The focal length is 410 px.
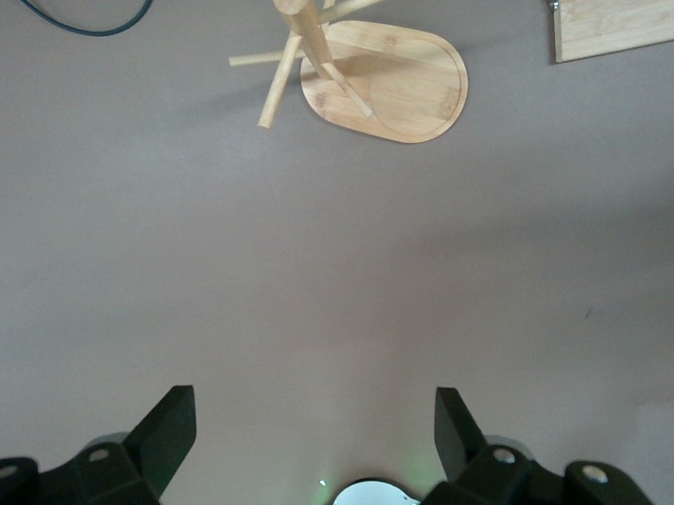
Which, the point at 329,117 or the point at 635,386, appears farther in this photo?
the point at 635,386

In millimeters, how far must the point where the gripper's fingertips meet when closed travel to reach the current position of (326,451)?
598

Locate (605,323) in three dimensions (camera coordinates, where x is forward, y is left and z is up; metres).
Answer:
(0.614, -0.401, -0.101)

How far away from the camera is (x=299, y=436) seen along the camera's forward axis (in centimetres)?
69.1

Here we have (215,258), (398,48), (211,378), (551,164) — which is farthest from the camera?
(211,378)

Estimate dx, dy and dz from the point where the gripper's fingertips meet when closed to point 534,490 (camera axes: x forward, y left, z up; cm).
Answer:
(-6.6, -5.8, 0.5)

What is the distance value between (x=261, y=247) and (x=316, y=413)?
295 millimetres

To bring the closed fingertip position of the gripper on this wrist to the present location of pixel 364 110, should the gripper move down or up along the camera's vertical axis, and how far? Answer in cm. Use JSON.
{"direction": "up", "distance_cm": 21.2}

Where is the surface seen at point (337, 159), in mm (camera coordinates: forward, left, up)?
(570, 4, 136)

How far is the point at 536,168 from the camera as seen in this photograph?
56.0 centimetres

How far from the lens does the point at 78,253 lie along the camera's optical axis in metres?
0.622

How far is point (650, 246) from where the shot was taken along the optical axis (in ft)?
1.906

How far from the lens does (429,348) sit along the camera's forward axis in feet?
2.094

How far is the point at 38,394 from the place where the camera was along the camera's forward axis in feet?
2.270

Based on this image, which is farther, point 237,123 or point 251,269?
point 251,269

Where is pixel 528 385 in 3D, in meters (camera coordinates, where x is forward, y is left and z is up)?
(0.647, -0.299, -0.205)

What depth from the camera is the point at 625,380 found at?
0.637m

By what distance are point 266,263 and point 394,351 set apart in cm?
24.1

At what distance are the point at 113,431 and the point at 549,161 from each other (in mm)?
826

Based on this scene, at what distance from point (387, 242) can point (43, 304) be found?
554 mm

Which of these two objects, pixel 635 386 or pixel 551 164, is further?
pixel 635 386

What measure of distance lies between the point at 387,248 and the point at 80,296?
48.7cm

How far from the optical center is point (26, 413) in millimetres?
704

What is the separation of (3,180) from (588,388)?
0.948m

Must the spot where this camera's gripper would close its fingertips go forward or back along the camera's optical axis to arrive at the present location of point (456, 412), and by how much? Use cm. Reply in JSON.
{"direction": "back", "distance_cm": 3.6}

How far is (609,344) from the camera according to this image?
623mm

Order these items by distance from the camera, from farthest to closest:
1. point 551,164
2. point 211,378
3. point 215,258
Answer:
point 211,378 → point 215,258 → point 551,164
